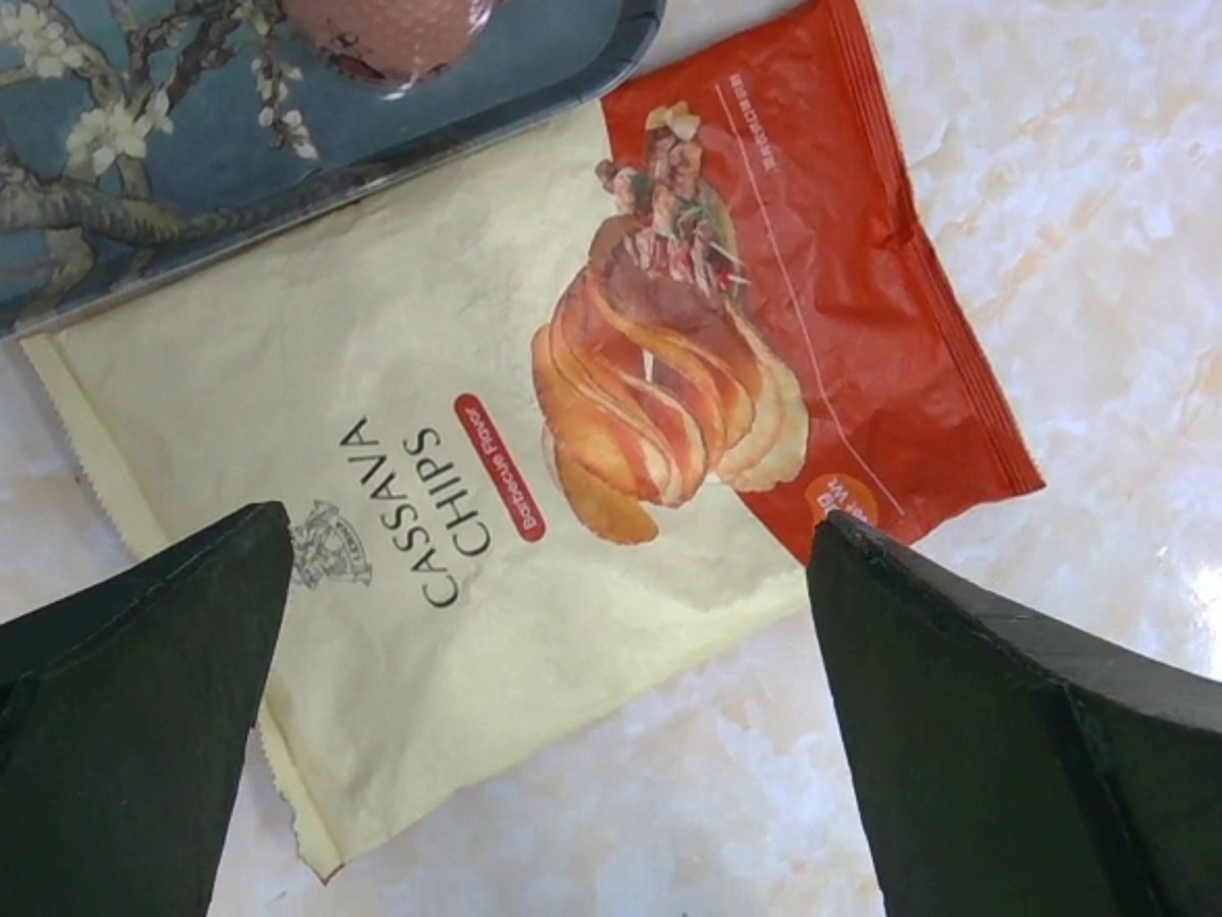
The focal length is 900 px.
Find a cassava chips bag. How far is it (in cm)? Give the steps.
Pixel: (601, 356)
Edge pixels: (439, 173), (663, 678)
Size in the image = √((663 − 439)² + (678 − 173)²) = 552 px
Physical size ≈ 18.1 cm
Distance = focal length × physical size / size in the image = 900 × 18.1 / 552 = 29.5 cm
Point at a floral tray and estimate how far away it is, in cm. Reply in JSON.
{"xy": [9, 111], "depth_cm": 26.8}
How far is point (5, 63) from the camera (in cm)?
26.6
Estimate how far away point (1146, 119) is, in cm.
34.7
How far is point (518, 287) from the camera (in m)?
0.287
